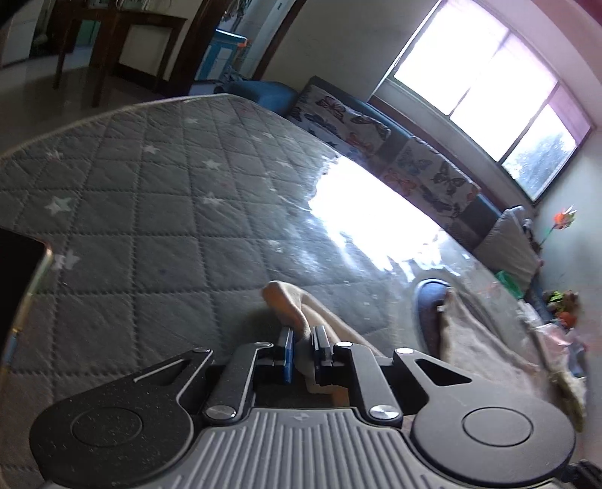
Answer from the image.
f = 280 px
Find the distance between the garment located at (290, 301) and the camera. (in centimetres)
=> 17.0 cm or so.
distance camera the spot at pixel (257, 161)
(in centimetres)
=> I'd estimate 35.4 cm.
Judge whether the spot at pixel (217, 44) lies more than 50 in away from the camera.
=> yes
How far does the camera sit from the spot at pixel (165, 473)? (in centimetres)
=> I'd say 3.7 cm.
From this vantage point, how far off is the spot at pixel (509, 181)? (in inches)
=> The depth is 83.3 in.
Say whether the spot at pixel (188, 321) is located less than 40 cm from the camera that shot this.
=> yes
